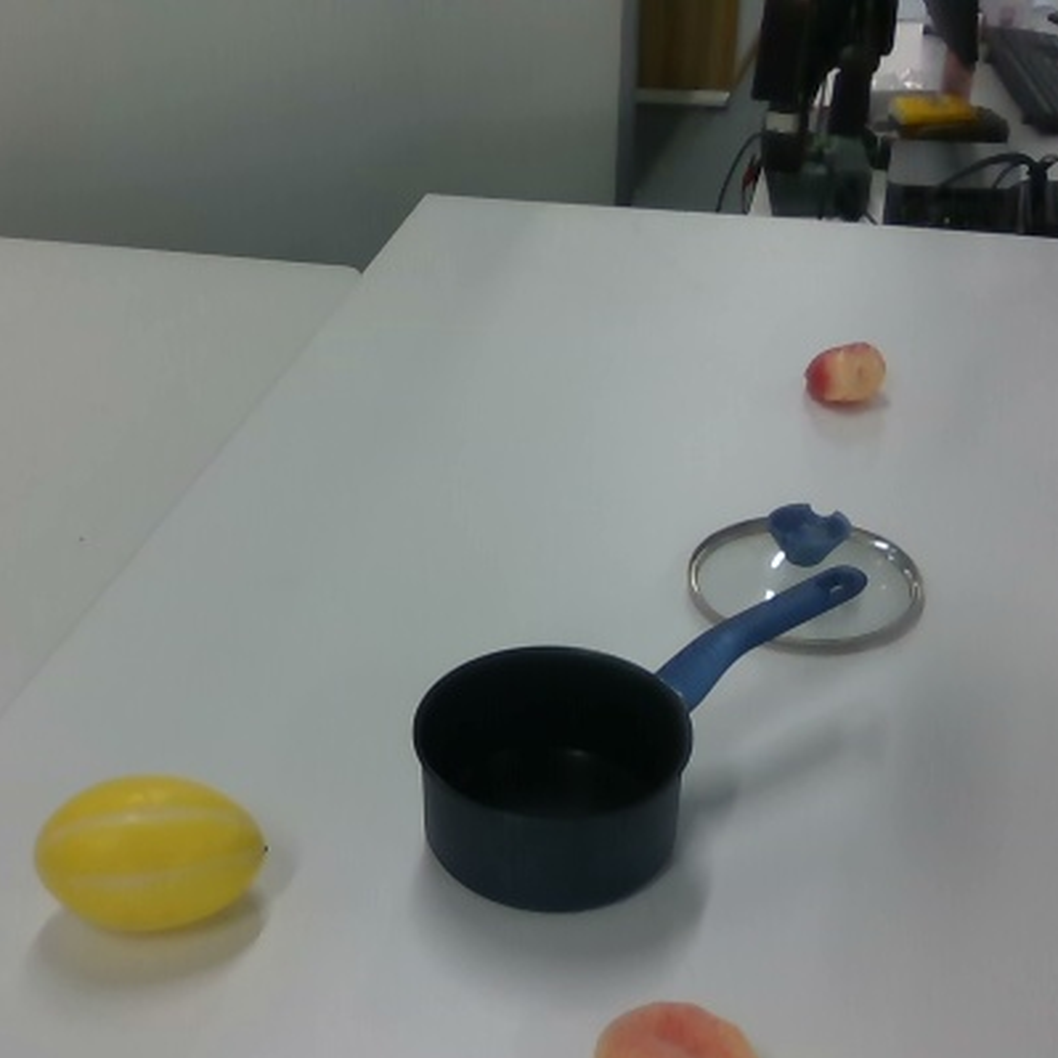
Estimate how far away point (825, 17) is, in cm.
93.0
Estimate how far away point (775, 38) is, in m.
0.921
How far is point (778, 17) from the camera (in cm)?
91.4
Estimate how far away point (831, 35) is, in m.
0.939
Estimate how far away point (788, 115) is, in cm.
94.8
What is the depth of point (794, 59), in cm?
91.6
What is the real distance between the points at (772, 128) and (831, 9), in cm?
7.1
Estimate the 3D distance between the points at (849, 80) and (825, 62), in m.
0.091
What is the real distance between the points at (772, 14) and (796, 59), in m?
0.029
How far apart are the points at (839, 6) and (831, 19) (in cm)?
1.0
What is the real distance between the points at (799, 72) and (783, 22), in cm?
2.9
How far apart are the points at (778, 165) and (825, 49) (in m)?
0.070
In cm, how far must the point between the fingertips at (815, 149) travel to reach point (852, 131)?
4.3
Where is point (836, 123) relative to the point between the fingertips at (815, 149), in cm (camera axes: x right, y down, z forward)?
2.2, -2.5, 2.8
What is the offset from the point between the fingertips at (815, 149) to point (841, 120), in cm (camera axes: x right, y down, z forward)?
2.4, -2.6, 2.5
